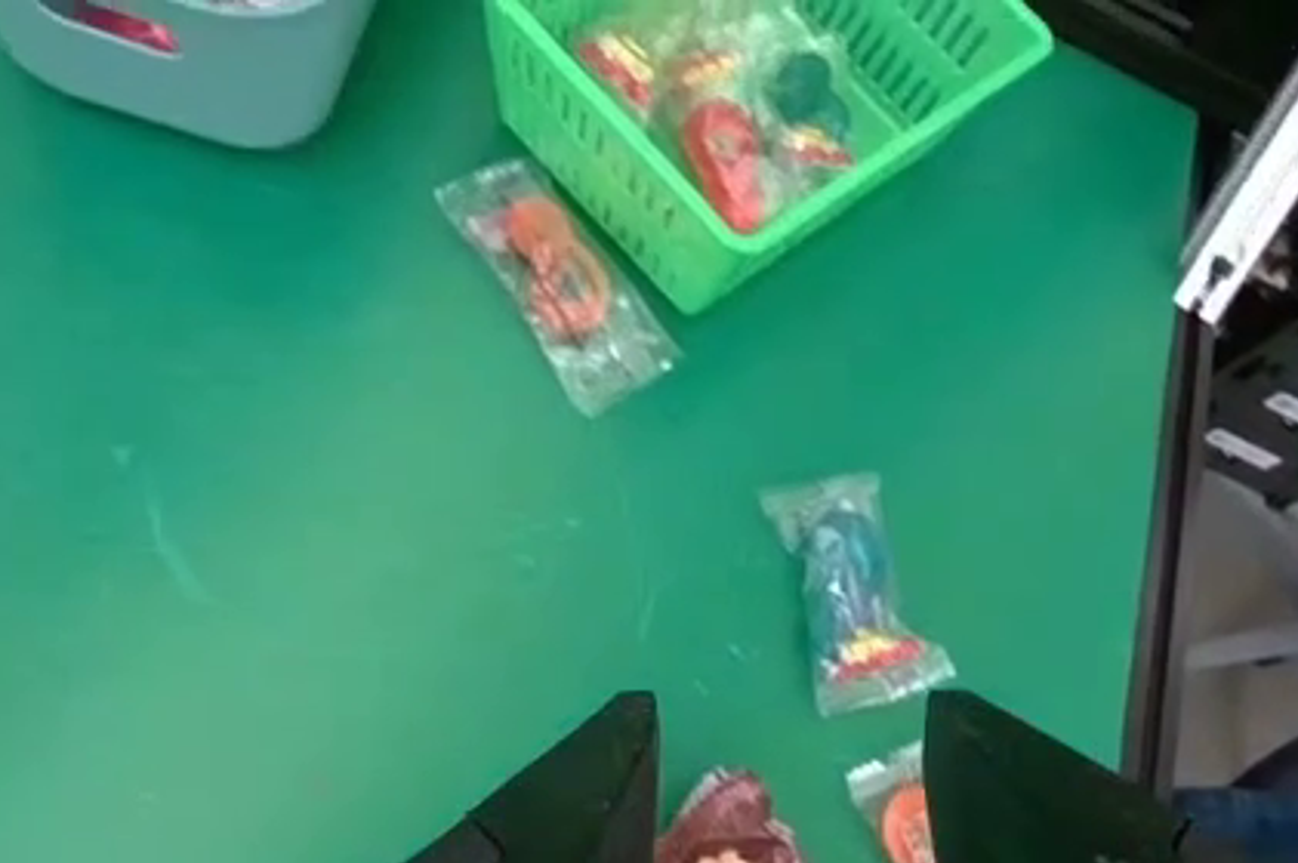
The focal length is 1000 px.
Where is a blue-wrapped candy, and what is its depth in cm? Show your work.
Position in the image: (877, 664)
Opposite edges: (829, 482), (889, 702)
Apparent span = √((889 − 829)² + (702 − 482)²) = 228 px
Actual span ≈ 6.8 cm
Depth = focal length × actual span / apparent span = 1000 × 6.8 / 228 = 29.8 cm
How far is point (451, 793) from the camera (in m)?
0.243
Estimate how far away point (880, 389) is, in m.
0.320
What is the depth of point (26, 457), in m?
0.241
